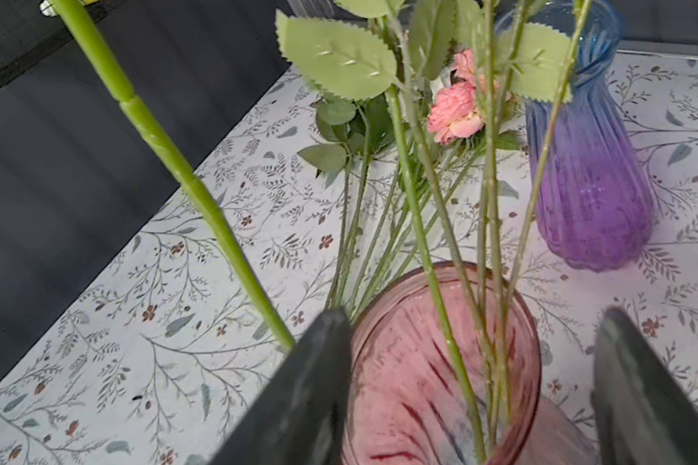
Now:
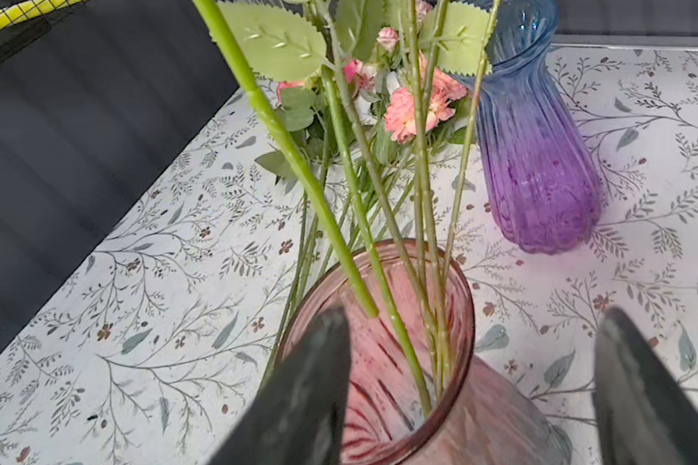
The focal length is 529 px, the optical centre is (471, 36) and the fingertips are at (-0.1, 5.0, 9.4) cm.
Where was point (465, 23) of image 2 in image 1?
[542, 46]
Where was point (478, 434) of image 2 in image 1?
out of view
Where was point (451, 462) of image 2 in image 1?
out of view
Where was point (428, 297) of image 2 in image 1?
[487, 325]
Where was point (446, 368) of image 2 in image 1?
[505, 401]
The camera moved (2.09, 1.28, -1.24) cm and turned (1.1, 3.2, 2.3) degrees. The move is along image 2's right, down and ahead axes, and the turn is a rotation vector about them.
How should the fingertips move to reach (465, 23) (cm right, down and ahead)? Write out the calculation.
Match in image 1: (542, 46)
Lens distortion: small
Without the rotation = (542, 46) rotated by (-1.1, -3.2, -2.3) degrees = (513, 54)
Parallax in x = 513 - 465 = 48 px
Pixels from centre = 513 - 471 = 42 px
Depth = (focal length * move right - pixels from centre * move ahead) / parallax = (529 * 2.09 - 42 * (-1.24)) / 48 = (1105.61 - (-52.08)) / 48 = 1157.69 / 48 = 24.1 cm
Right of the camera = (x - centre x) * depth / focal length = (465 - 471) * 24.1 / 529 = -0.3 cm
Down from the camera = (y - centre y) * depth / focal length = (23 - 36) * 24.1 / 529 = -0.6 cm
From the fingertips = (right, down, depth) - fingertips = (-0.3, -0.6, 24.1) - (-0.1, 5.0, 9.4) = (-0.2, -5.6, 14.7) cm
Between the fingers? no
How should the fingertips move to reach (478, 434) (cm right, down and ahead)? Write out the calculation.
Match in image 1: out of view, so can't triangulate
Estimated depth: about 27.4 cm
Right of the camera: about 0.4 cm
Down from the camera: about 19.4 cm
From the fingertips = (right, down, depth) - fingertips = (0.4, 19.4, 27.4) - (-0.1, 5.0, 9.4) = (0.5, 14.4, 18.0) cm
Between the fingers? no
